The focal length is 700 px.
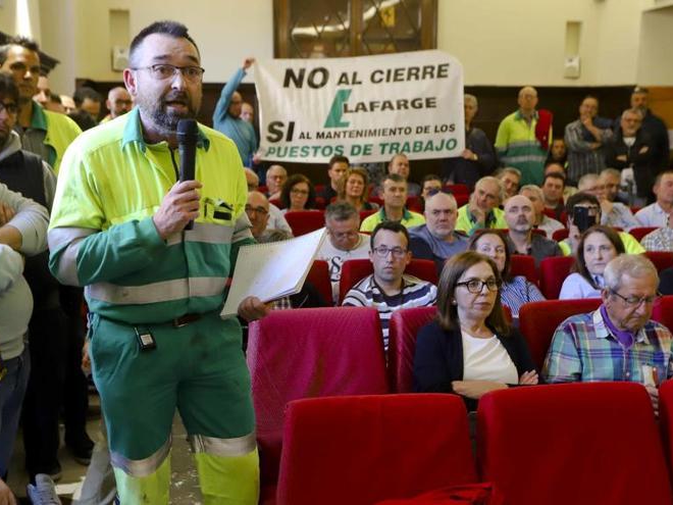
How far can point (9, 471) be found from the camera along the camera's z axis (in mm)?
2612

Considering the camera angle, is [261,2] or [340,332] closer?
[340,332]

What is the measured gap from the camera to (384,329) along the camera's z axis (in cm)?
287

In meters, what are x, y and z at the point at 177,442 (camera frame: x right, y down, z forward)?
(-0.66, 0.79, 2.90)

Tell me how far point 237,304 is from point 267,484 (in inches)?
28.1

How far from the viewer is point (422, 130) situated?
6.07 meters

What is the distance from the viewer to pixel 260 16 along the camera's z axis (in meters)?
8.79

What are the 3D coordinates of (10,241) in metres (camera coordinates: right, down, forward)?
(-0.88, -0.03, 1.89)

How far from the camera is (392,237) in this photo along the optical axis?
291cm

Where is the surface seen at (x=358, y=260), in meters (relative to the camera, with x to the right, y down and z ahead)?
(0.10, 0.04, 3.23)

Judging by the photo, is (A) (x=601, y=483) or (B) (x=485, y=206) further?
(B) (x=485, y=206)

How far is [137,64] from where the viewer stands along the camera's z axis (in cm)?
151

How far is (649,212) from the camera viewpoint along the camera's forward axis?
188 inches

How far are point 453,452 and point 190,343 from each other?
652 millimetres

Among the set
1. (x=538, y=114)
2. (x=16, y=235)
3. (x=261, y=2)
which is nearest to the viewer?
(x=16, y=235)

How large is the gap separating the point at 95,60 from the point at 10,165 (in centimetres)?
697

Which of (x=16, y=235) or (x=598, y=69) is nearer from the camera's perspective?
(x=16, y=235)

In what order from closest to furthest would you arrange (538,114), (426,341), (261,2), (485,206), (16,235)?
1. (16,235)
2. (426,341)
3. (485,206)
4. (538,114)
5. (261,2)

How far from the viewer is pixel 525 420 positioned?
63.7 inches

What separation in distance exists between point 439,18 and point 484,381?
7608mm

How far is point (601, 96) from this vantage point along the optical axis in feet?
29.7

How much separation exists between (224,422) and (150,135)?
67cm

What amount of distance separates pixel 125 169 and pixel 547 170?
4.49 m
